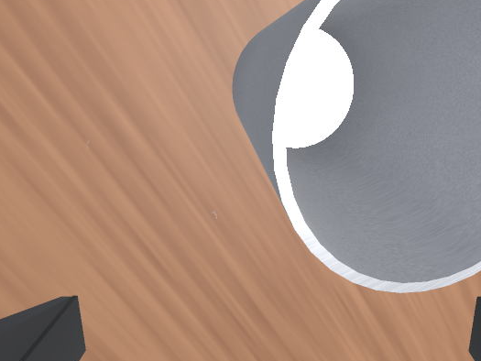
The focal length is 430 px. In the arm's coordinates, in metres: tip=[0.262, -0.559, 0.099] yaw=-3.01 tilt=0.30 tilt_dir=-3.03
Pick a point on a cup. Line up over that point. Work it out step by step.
Cup: pixel (414, 114)
Where the gripper would land: (205, 179)
Gap right in the image ~ 0.079 m
Gap up in the image ~ 0.036 m
Image right, in the arm's axes = (cos(yaw), sin(yaw)) = (cos(-3.01), sin(-3.01)) = (-0.991, -0.131)
Image up, in the arm's axes = (-sin(yaw), cos(yaw)) = (0.131, -0.991)
Move = gap right * image right + gap up * image up = 0.079 * (-0.991, -0.131) + 0.036 * (0.131, -0.991) = (-0.074, -0.046) m
Target = tip + move = (0.262, -0.559) + (-0.074, -0.046) = (0.188, -0.605) m
Distance to move = sqrt((-0.074)**2 + (-0.046)**2) = 0.087 m
Already lined up (within 0.02 m)? 0.087 >= 0.02, so no
